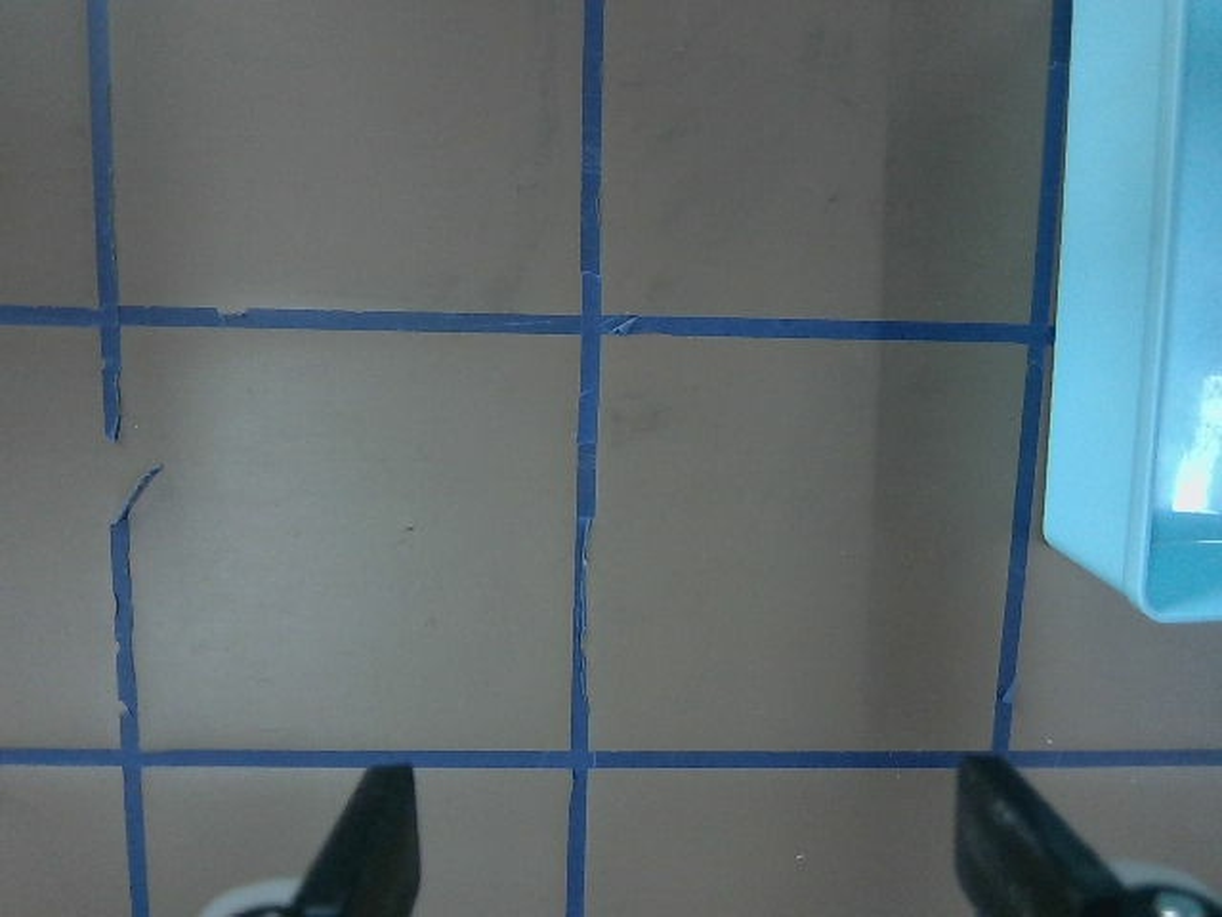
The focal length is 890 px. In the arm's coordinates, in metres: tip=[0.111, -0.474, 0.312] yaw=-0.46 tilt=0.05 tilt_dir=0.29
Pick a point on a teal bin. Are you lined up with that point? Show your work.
Teal bin: at (1135, 438)
Going straight down, the gripper lands at: (616, 522)
Offset right in the picture ≈ 0.234 m
Offset up in the picture ≈ 0.044 m
Picture right, in the arm's axes = (cos(yaw), sin(yaw)) = (cos(-0.46), sin(-0.46)) = (0.896, -0.444)
Picture up, in the arm's axes = (-sin(yaw), cos(yaw)) = (0.444, 0.896)
Move = offset right × picture right + offset up × picture up = 0.234 × (0.896, -0.444) + 0.044 × (0.444, 0.896) = (0.229, -0.064) m
Target = tip + move = (0.111, -0.474) + (0.229, -0.064) = (0.340, -0.538) m
Distance to move = √(0.229² + (-0.064)²) = 0.238 m
Lined up (within 0.02 m)? 0.238 ≥ 0.02, so no
